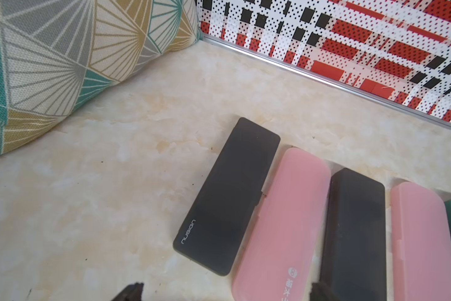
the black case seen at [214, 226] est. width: 2.6 inches.
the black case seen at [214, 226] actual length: 7.5 inches.
